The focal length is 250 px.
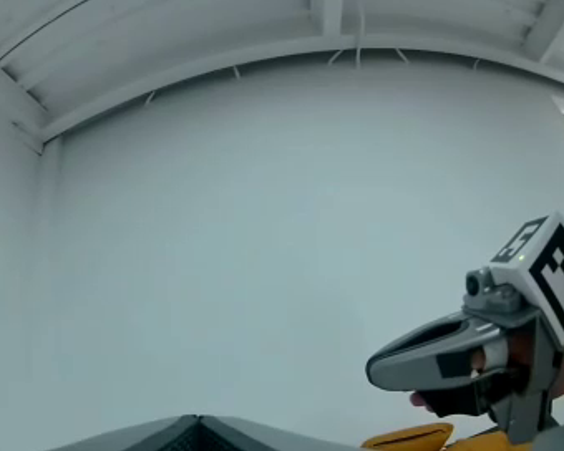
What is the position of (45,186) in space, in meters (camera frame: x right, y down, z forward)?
(-1.506, -0.377, 1.236)

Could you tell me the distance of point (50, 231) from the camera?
1126 millimetres

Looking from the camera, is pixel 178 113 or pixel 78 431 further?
pixel 178 113

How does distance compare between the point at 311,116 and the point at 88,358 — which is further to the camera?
the point at 311,116

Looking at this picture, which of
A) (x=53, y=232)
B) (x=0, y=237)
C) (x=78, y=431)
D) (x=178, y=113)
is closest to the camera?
(x=78, y=431)

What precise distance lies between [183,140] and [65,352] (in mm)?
1356

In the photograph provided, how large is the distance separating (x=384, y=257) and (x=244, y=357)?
740mm

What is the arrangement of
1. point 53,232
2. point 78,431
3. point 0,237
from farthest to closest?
point 53,232 > point 0,237 > point 78,431

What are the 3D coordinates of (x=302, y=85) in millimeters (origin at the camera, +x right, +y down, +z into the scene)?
(156, -865, 1585)

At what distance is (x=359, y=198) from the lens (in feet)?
4.092

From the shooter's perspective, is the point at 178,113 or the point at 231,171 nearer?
the point at 231,171

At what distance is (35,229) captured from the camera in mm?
1096

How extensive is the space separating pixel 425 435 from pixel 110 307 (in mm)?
1468

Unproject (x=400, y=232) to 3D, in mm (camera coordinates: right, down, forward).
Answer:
(543, 16, 1182)

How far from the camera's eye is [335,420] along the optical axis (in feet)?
2.695

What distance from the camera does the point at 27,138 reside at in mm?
1226

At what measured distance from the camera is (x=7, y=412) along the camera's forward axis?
18.98 inches

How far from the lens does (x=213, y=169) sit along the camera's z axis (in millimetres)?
1295

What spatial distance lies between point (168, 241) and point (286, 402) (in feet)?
2.960

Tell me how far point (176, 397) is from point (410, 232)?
128.3 centimetres

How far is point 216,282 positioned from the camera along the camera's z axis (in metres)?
1.043

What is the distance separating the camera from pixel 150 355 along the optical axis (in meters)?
0.882

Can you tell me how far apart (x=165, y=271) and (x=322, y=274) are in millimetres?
709
